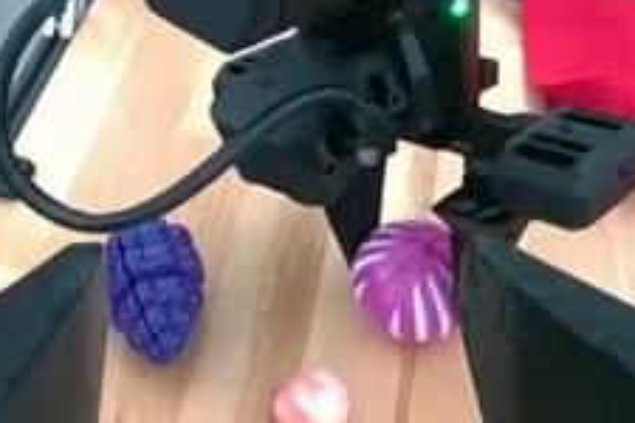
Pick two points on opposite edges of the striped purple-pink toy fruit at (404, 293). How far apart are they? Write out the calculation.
True span ≈ 5.0 cm
Edges: (404, 221), (404, 339)
Apparent span = 339 - 221 = 118 px
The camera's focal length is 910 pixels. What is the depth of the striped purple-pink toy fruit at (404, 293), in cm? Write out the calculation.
Distance from the camera = focal length × true span / apparent span = 910 × 5.0 / 118 = 38.6 cm
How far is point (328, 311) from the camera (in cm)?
41.3
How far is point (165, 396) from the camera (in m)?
0.39
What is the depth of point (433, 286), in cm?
38.0
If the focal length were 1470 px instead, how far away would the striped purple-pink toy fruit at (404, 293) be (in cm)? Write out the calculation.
Distance from the camera = focal length × true span / apparent span = 1470 × 5.0 / 118 = 62.3 cm
